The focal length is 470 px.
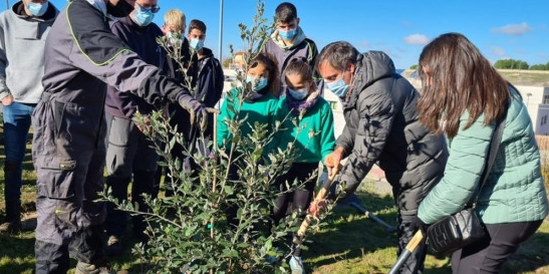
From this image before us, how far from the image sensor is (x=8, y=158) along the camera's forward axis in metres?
4.00

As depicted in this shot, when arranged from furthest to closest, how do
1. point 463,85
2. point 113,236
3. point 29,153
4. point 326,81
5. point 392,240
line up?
point 29,153 → point 392,240 → point 113,236 → point 326,81 → point 463,85

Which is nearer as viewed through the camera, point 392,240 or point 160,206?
point 160,206

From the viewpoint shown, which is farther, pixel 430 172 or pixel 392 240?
pixel 392 240

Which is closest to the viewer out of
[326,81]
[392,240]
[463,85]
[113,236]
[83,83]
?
[463,85]

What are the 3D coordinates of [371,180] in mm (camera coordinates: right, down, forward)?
(1869, 829, 8953)

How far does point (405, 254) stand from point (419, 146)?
85 cm

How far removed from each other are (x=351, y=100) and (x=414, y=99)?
0.42 m

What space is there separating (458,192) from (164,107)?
1665 millimetres

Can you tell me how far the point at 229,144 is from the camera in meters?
3.39

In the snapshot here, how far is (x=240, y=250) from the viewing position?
2.25m

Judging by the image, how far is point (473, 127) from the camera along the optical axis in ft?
7.10

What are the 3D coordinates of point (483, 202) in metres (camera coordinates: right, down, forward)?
(1.06, 0.33, 2.36)

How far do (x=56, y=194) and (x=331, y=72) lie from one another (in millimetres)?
1825

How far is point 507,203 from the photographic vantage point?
228cm

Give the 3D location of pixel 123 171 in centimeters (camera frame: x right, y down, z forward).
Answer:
(-117, 27, 365)

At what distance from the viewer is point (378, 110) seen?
2850 mm

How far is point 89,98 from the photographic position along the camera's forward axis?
2678 millimetres

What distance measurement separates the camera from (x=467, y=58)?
2.23 metres

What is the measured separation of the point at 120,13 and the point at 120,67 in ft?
2.06

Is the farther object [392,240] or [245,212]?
[392,240]

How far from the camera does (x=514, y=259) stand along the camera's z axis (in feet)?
15.0

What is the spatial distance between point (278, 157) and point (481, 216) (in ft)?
3.57
